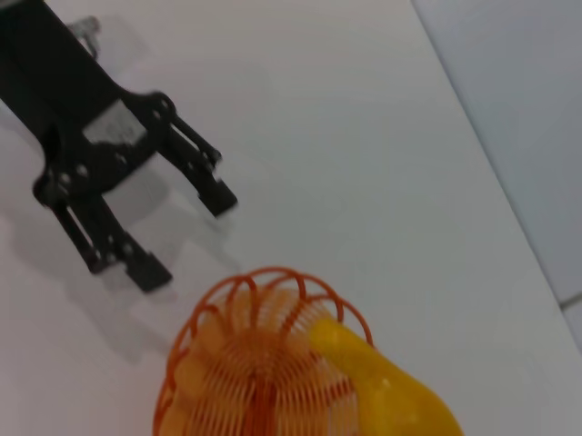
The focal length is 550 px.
[request] In this picture, how far from the camera is the spot at pixel (194, 102)?
[A] 41 cm
[B] 74 cm
[C] 239 cm
[D] 133 cm
[reply] A
[request] Could you estimate how far the spot at pixel (201, 291) is from the camera?
[A] 20 cm
[B] 33 cm
[reply] B
[request] The spot at pixel (373, 133) is how far from the camera?
[A] 28 cm
[B] 77 cm
[C] 46 cm
[D] 126 cm
[reply] C
[request] between the spot at pixel (560, 400) and the spot at pixel (132, 402) which is further from camera
[A] the spot at pixel (132, 402)
[B] the spot at pixel (560, 400)
[reply] B
[request] whats closer to the camera the spot at pixel (329, 79) or the spot at pixel (118, 210)
[A] the spot at pixel (329, 79)
[B] the spot at pixel (118, 210)
[reply] B
[request] Tell me how far it is between the spot at pixel (560, 400) and the spot at pixel (329, 79).
[A] 31 cm
[B] 63 cm
[reply] A
[request] how far away is the spot at pixel (118, 210) from the spot at pixel (201, 291)
[A] 3 cm
[B] 7 cm
[reply] B
